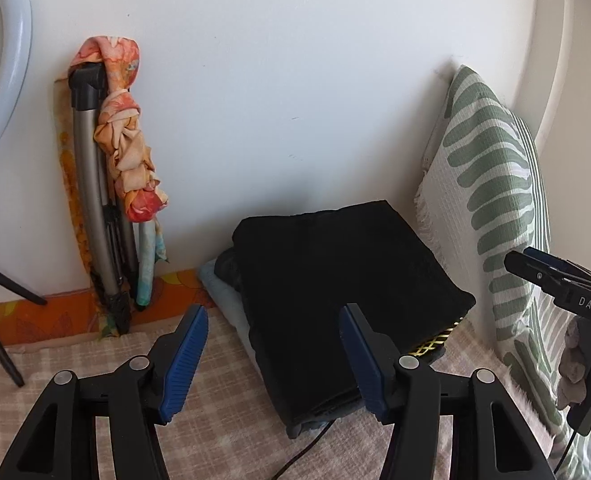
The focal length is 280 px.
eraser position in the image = Not in view
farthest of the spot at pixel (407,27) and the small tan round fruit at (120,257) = Small tan round fruit not visible
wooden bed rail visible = N
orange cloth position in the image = (122,154)
